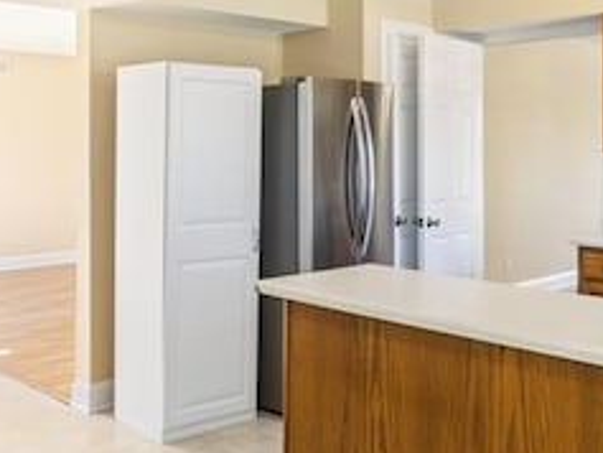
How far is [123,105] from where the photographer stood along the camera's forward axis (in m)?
4.17

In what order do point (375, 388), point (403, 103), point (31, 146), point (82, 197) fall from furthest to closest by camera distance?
point (31, 146) > point (403, 103) > point (82, 197) > point (375, 388)

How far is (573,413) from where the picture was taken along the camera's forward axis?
7.65 ft

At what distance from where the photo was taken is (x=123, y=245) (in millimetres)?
4190

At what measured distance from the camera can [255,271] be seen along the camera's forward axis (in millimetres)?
4462

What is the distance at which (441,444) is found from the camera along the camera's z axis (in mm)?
2589

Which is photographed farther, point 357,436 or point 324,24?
point 324,24

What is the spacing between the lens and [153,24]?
15.2 ft

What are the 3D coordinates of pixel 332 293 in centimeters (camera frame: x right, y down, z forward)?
(8, 22, 277)

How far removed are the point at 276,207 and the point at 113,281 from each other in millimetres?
1000

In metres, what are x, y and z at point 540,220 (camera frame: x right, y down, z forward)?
(2.09, -0.07, 8.15)

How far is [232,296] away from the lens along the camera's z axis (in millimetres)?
4343

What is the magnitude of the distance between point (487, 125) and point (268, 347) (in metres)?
4.60

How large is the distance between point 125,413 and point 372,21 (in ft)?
8.76

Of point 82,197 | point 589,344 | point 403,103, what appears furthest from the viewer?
point 403,103

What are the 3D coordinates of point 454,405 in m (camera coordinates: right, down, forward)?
(0.42, 0.52, 2.55)

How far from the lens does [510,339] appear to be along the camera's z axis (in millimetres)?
2317

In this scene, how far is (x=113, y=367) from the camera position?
4.51 m

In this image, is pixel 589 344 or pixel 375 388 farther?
pixel 375 388

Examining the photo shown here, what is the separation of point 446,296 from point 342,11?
2741mm

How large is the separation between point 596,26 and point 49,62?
5.86m

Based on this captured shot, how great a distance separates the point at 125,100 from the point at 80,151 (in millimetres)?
467

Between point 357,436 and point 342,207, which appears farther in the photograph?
point 342,207
